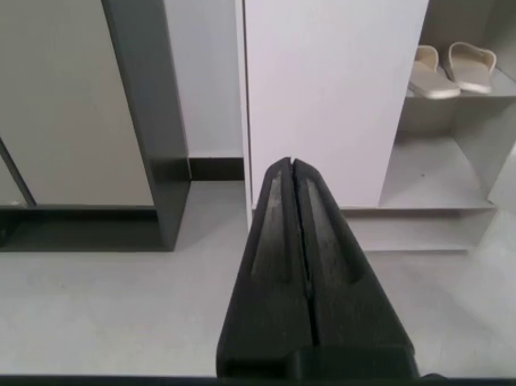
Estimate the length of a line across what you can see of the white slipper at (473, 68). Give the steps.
Real span ~ 7.7 cm
Edges: (444, 61), (490, 72)
Span in pixels = sqrt((490 - 444)**2 + (72 - 61)**2) = 47 px
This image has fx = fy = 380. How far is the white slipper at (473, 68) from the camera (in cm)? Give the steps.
Depth = focal length * real span / span in pixels = 380 * 7.7 / 47 = 62.3 cm
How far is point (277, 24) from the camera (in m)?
0.477
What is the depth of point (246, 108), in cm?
55.3
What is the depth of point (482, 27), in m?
0.727
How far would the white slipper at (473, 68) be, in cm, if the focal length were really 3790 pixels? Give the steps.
Depth = focal length * real span / span in pixels = 3790 * 7.7 / 47 = 620.9 cm
